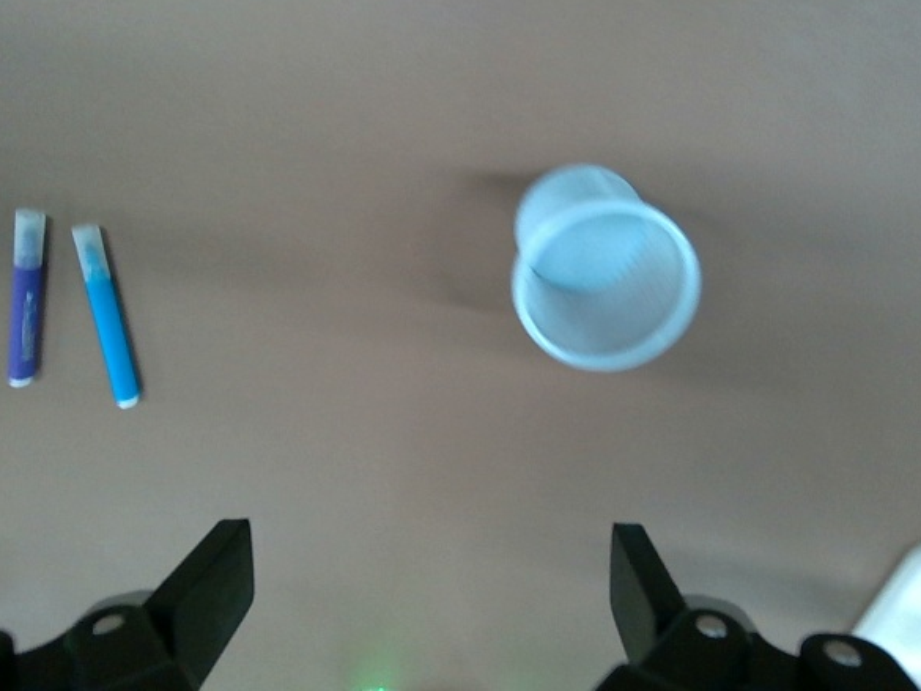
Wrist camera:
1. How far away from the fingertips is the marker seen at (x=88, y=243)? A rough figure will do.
About 14 in straight-line.
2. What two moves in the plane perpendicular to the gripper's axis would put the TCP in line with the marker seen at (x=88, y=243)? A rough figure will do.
You'd move 9 in to the left and 3 in up.
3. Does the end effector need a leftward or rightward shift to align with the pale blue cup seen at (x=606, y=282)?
right
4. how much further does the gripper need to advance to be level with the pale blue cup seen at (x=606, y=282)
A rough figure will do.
9 in more.
